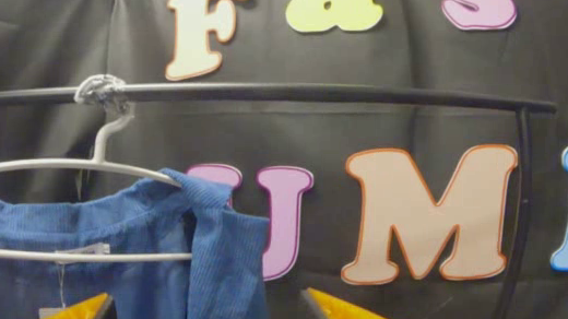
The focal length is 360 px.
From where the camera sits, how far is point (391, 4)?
2.540 ft

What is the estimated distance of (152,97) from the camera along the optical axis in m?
0.307

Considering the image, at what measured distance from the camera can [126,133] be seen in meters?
0.946

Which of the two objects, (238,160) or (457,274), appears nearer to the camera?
(457,274)

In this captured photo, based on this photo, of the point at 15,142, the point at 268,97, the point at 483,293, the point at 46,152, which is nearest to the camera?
the point at 268,97

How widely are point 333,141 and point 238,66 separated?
0.338 metres

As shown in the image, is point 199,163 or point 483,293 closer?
point 483,293

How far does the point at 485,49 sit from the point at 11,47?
121.1 centimetres

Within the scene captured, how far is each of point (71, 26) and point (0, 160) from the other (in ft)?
1.799

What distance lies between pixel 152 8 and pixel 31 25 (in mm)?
417

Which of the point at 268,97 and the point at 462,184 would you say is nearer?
the point at 268,97

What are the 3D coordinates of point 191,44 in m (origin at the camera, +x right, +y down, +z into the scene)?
(-0.251, -0.375, 0.921)

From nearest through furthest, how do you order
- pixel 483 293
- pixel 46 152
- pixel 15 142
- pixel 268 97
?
pixel 268 97 < pixel 483 293 < pixel 15 142 < pixel 46 152

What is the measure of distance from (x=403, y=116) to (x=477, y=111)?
0.563 ft

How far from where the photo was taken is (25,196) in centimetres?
73.1

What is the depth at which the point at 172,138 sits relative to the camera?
2.914 feet

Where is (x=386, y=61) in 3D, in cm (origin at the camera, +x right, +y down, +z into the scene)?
(24.3, -24.7, 75.2)

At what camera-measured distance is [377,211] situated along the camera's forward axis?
2.220 feet

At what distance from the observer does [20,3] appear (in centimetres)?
70.5

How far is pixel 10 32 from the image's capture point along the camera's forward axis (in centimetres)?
68.3

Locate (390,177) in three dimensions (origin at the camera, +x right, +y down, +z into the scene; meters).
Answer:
(0.214, 0.040, 0.675)

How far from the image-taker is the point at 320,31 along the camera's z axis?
2.684ft

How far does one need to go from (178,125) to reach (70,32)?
0.528 meters
